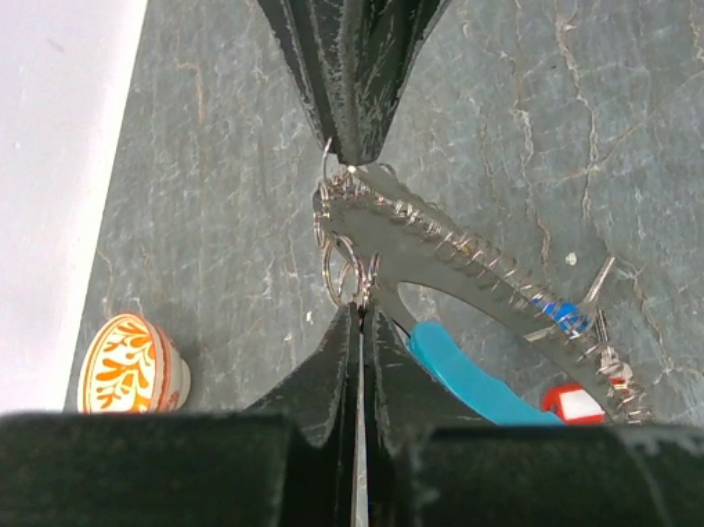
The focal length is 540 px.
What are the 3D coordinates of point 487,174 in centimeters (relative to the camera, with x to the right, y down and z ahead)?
(9.1, -6.0, 36.1)

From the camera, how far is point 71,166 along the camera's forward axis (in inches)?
26.13

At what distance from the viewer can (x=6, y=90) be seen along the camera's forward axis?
2.007ft

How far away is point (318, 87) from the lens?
0.351 ft

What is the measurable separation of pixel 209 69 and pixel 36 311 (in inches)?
13.23

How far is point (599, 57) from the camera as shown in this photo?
0.330m

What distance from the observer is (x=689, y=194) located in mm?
285

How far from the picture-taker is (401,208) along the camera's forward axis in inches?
7.15

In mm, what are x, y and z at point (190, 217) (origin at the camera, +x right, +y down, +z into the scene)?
(-162, -46, 549)

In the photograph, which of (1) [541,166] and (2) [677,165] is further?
(1) [541,166]

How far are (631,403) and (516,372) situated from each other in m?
0.065

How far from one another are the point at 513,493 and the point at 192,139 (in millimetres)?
595

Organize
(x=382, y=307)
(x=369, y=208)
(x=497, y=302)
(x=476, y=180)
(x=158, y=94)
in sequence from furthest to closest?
1. (x=158, y=94)
2. (x=476, y=180)
3. (x=497, y=302)
4. (x=369, y=208)
5. (x=382, y=307)

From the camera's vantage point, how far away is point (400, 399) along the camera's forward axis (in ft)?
0.277

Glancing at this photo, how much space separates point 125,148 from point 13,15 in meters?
0.189

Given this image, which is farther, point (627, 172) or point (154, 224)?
point (154, 224)

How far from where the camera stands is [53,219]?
2.115ft

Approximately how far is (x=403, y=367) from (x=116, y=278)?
0.575 meters

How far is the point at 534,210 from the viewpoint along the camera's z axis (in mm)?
336

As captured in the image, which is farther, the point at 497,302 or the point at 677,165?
the point at 677,165

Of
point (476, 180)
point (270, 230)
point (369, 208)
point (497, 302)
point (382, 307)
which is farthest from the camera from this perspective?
point (270, 230)

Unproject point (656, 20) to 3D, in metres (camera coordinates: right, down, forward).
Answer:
(0.184, -0.147, 0.313)

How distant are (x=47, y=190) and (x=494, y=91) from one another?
20.91 inches
